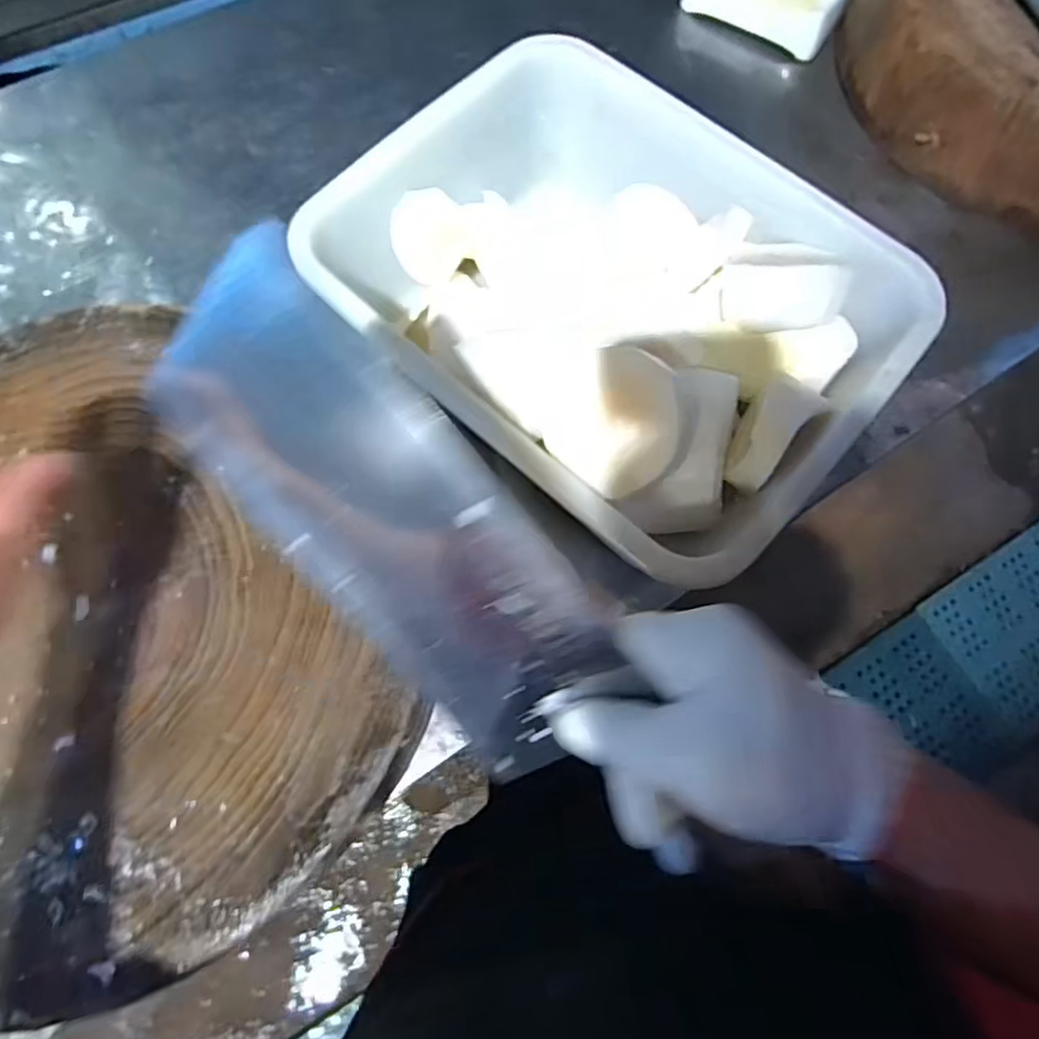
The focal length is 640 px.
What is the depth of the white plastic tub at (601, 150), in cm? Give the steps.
Edge pixels: (411, 115), (833, 467)
Real span ≈ 41.1 cm
Span in pixels = √((833 - 411)² + (467 - 115)²) = 550 px
Depth = focal length · real span / span in pixels = 640 · 41.1 / 550 = 47.8 cm
